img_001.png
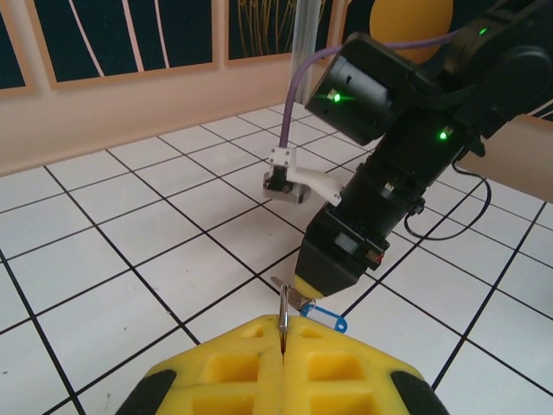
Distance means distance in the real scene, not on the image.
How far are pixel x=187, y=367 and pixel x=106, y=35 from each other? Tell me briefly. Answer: Somewhere around 649 mm.
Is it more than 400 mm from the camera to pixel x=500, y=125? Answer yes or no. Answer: no
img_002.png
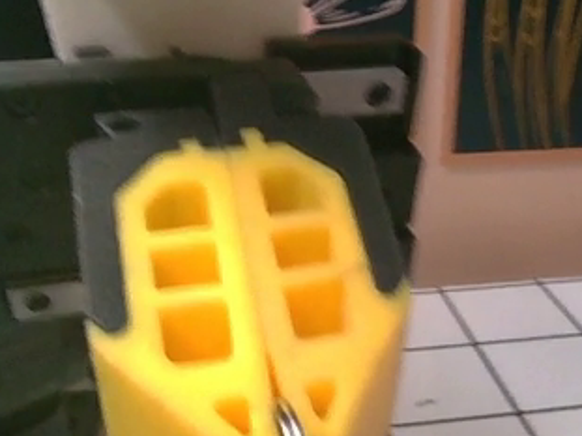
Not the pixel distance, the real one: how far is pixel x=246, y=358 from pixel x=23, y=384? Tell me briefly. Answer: About 330 mm apart.
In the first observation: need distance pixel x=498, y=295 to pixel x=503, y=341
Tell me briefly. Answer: Just about 67 mm.
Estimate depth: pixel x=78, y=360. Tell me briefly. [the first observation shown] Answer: Roughly 292 mm from the viewpoint.
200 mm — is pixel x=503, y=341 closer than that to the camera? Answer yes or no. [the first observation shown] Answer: no
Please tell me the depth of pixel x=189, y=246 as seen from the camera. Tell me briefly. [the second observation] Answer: I'd say 118 mm.
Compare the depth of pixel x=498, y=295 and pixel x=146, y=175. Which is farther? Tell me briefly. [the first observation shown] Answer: Pixel x=146, y=175 is the more distant one.
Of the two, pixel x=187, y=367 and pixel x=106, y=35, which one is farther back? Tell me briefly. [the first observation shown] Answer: Pixel x=106, y=35 sits farther back.
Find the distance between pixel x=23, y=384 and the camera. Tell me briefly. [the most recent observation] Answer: 397 mm.
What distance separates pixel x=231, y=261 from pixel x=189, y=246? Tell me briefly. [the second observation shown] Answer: ~7 mm
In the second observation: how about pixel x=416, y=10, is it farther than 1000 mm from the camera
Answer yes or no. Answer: no
